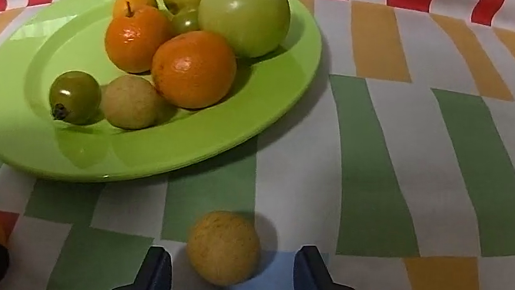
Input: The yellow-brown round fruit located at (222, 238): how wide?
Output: About 2.5 centimetres.
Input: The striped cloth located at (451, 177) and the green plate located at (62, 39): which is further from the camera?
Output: The green plate.
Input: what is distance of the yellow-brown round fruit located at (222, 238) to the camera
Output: About 11.8 centimetres.
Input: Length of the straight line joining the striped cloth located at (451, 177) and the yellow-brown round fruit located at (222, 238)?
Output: About 11.8 centimetres.
